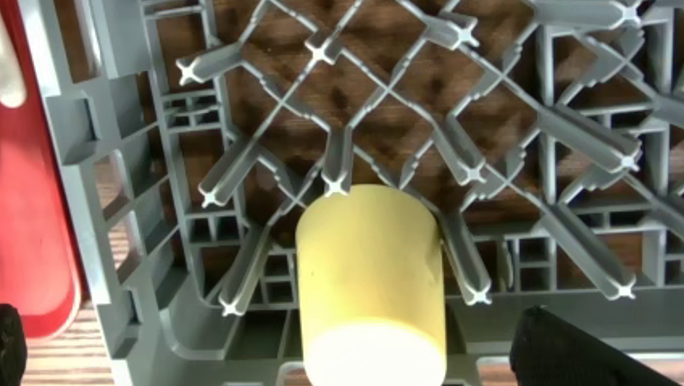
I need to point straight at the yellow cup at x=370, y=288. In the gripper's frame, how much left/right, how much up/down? The sideways and vertical offset from the gripper's axis to the yellow cup at x=370, y=288 is 1.6 inches right and 2.7 inches down.
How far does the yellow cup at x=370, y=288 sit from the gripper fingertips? Measured from the fingertips, the yellow cup at x=370, y=288 is 4.8 inches away.
